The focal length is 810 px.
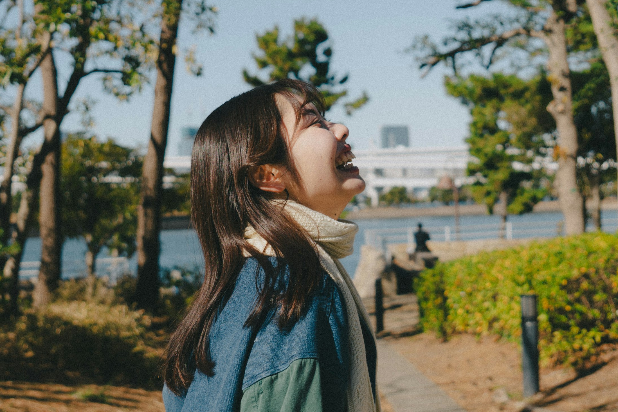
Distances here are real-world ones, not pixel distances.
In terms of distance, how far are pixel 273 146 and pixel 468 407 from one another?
686cm

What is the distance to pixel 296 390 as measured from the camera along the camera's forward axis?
1.29 metres

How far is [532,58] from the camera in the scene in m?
23.0

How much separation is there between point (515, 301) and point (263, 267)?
24.1ft

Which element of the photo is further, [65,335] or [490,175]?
[490,175]

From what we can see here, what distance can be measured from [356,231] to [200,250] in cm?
69

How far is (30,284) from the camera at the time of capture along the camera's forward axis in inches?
839

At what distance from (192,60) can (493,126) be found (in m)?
17.2

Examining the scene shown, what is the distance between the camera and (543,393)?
7.77 m

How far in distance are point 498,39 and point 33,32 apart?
9.04m

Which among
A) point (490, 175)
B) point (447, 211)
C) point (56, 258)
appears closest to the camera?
point (56, 258)

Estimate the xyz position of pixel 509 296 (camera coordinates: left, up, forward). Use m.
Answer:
(-2.14, -0.97, 8.55)

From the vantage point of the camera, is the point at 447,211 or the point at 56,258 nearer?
the point at 56,258

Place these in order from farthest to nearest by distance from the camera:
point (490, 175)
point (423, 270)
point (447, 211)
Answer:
1. point (447, 211)
2. point (490, 175)
3. point (423, 270)

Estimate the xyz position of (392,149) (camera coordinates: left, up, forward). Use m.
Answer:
(-5.23, 3.53, 50.79)

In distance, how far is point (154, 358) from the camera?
32.0 ft

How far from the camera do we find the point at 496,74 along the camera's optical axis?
81.0ft

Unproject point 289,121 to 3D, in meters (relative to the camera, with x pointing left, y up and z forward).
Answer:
(0.04, 0.17, 1.63)

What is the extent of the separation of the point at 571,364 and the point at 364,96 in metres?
12.5

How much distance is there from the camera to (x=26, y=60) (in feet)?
30.6

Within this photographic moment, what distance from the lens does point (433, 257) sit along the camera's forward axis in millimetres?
19887

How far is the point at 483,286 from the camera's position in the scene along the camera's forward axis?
9.99 metres

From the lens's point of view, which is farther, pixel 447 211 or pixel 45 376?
pixel 447 211
